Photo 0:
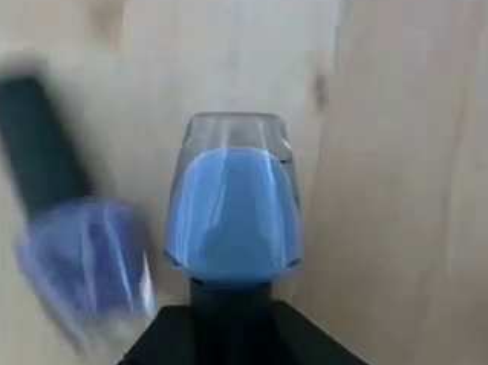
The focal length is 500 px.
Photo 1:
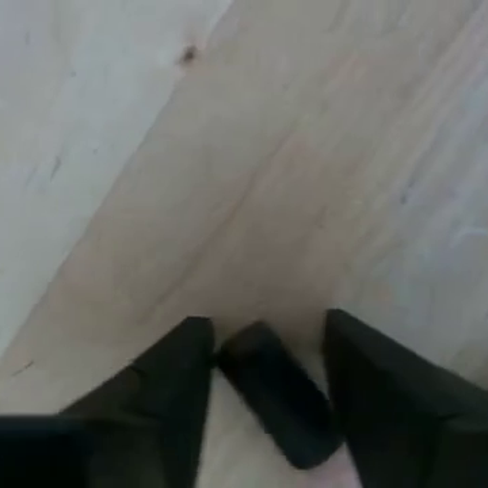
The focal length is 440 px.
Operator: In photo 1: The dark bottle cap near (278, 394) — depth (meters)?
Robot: Approximately 0.091 meters
